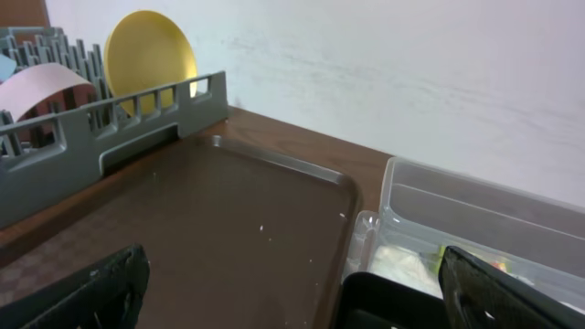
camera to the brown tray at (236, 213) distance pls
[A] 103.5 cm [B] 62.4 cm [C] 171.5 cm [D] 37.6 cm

[D] 37.6 cm

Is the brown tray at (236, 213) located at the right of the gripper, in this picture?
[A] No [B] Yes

[A] No

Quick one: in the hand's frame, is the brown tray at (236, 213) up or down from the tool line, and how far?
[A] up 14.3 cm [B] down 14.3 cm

[B] down 14.3 cm

